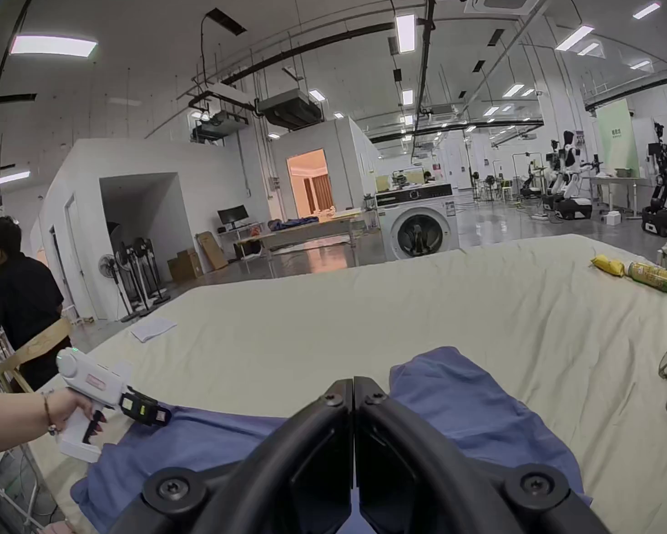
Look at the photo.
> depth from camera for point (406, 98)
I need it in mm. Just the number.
6430
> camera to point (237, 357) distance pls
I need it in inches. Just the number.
21.8
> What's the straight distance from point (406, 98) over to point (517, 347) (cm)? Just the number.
817.3
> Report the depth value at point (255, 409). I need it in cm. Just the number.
38.1
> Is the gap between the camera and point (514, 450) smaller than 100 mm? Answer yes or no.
no
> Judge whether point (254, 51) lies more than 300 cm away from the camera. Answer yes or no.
yes
